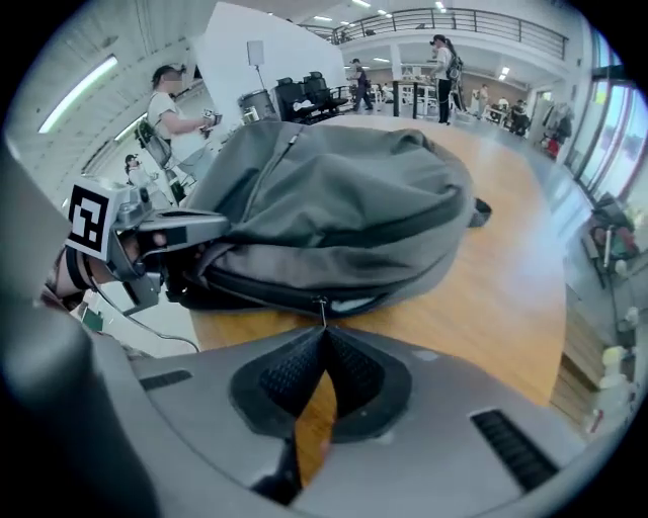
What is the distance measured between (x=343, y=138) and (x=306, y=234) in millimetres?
208

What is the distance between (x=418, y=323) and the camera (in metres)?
0.121

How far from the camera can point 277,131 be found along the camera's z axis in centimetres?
25.2

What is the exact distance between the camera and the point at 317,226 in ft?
0.485

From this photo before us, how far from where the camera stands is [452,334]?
0.347 ft

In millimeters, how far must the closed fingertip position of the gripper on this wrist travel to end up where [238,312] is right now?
121

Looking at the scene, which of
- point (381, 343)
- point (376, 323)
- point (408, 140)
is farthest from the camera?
point (408, 140)

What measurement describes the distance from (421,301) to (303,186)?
181mm

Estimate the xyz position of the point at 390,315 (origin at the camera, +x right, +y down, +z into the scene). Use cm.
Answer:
(6.3, 6.1, 13.9)

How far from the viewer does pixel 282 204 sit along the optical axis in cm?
16.6

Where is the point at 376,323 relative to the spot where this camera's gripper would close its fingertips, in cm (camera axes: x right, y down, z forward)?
(5.6, 1.5, 3.2)

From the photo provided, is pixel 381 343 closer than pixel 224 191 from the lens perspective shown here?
Yes

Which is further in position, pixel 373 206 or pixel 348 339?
pixel 373 206

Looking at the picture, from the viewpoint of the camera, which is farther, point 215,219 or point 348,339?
point 215,219

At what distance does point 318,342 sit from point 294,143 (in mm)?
303

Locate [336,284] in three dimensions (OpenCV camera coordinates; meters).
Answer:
(0.009, 0.028, 0.135)

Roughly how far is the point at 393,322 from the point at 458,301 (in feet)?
0.229

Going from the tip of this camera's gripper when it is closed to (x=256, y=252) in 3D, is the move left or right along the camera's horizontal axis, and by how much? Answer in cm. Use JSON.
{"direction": "left", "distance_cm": 6.6}

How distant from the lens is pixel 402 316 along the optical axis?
13.3cm

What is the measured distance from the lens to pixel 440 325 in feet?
0.372

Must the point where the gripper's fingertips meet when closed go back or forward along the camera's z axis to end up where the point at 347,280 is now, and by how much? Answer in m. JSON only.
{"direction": "forward", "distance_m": 0.028}

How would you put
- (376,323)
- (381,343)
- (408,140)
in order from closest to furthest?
(381,343) < (376,323) < (408,140)

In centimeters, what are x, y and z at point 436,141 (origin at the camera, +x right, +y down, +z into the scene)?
(33.3, -33.9, 33.7)

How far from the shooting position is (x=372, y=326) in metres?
0.138

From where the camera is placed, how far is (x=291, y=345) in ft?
0.252

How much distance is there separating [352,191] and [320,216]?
43 mm

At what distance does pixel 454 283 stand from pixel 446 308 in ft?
0.097
